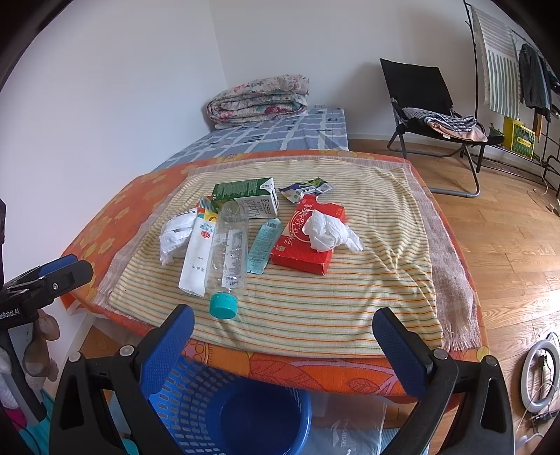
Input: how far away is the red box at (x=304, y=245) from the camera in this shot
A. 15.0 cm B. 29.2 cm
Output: B
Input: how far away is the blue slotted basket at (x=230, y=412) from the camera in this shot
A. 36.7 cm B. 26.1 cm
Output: A
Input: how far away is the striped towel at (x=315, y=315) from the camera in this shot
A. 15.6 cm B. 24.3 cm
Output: B
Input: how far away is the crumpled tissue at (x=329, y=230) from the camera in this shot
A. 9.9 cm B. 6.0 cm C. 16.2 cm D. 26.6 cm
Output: D
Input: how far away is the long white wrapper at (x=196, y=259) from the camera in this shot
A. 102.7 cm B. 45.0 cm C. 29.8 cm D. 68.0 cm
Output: C
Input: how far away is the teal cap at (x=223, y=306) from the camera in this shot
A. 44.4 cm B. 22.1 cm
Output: B
